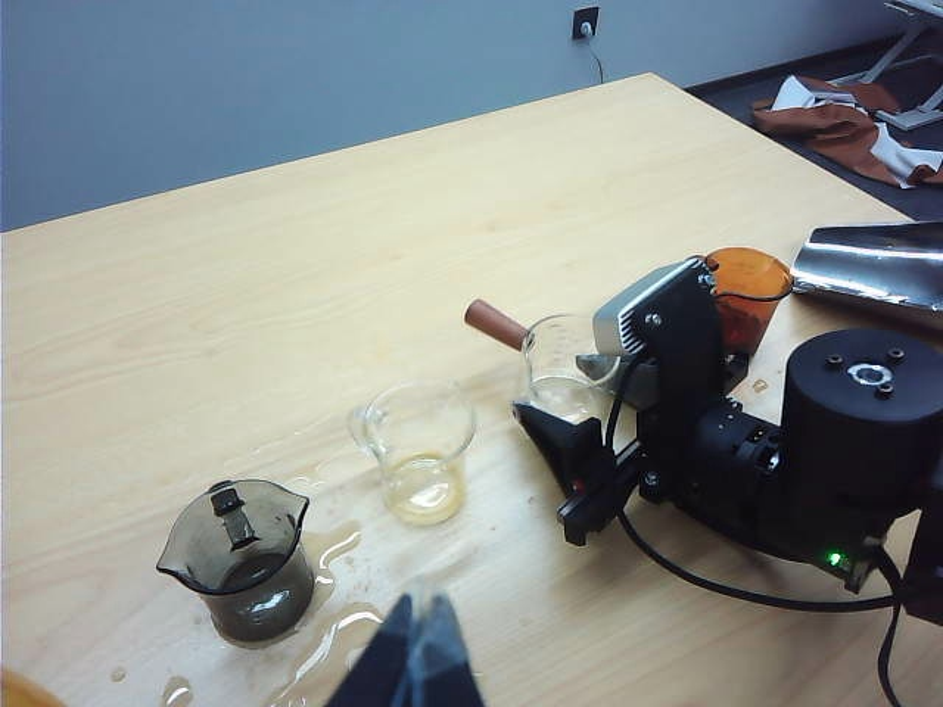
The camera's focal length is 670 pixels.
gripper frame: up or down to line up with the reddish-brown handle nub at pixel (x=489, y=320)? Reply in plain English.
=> In the gripper's frame, pointing straight at the reddish-brown handle nub at pixel (x=489, y=320) requires the gripper to move down.
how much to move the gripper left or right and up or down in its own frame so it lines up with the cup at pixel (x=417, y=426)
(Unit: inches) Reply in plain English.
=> To line the gripper up with the cup at pixel (x=417, y=426) in its own frame, it should move 1.4 in left and 6.7 in down.
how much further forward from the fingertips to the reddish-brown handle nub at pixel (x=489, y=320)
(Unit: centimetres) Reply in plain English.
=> The fingertips would come level with the reddish-brown handle nub at pixel (x=489, y=320) after a forward move of 32.6 cm.
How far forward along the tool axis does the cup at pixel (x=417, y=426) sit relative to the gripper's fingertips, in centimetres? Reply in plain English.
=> The cup at pixel (x=417, y=426) lies ahead of the gripper tips, along the gripper axis, by 29.0 cm.
